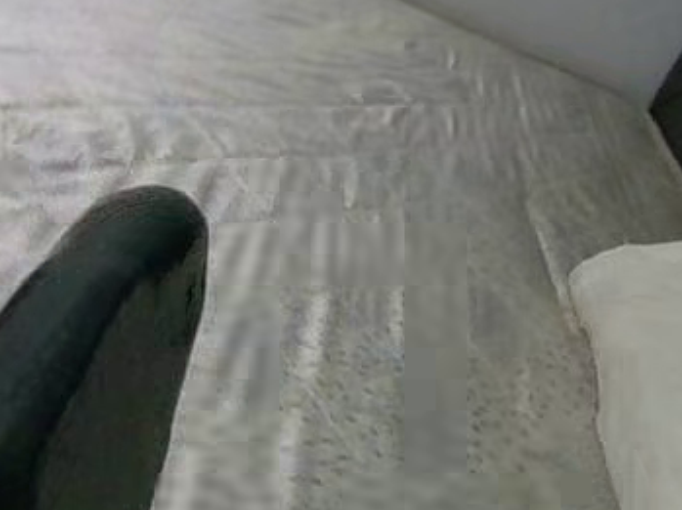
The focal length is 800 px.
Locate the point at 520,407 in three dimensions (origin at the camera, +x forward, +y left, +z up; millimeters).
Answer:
(721, -164, -137)

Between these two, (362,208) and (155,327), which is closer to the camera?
(155,327)

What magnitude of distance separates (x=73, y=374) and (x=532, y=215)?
97.1 centimetres

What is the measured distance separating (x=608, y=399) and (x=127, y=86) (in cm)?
58.6

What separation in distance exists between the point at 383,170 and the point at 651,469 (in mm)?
457

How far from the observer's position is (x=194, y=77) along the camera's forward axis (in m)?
0.935

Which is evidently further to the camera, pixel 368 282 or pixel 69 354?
pixel 368 282

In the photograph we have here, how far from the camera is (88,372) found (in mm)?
70

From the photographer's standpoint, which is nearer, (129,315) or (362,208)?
(129,315)

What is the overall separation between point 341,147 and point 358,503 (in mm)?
477

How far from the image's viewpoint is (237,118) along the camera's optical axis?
90.2 centimetres

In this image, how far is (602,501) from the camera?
2.205 feet

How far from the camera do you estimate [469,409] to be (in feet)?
2.263

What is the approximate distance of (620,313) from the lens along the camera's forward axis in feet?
2.514

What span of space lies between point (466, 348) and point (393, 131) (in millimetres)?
373

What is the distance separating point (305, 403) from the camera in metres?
0.623

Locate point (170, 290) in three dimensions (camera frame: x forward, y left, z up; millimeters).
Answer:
(91, 19, -4)

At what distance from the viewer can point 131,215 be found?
0.093 metres

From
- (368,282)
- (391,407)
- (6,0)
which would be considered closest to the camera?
(391,407)

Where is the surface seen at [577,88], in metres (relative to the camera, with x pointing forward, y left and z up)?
(1.422, -0.438, 0.307)

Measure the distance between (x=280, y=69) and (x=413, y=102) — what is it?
0.659 ft

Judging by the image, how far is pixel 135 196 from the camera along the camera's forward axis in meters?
0.100

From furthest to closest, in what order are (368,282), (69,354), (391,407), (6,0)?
1. (6,0)
2. (368,282)
3. (391,407)
4. (69,354)
